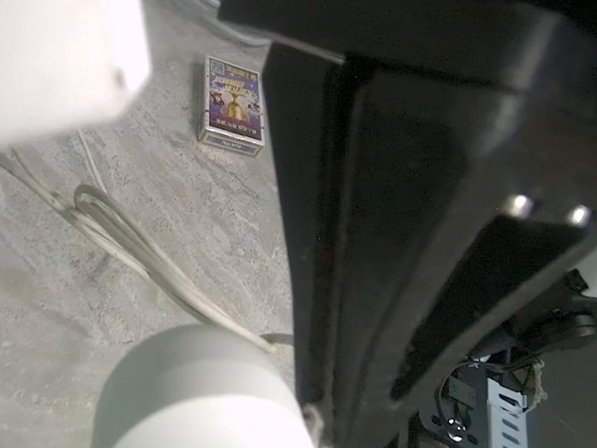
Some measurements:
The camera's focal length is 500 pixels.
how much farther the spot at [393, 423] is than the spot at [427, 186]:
3.6 centimetres.
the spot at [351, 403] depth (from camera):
10.3 centimetres.
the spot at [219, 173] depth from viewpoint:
43.9 centimetres.
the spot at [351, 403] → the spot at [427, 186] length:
4.7 centimetres.
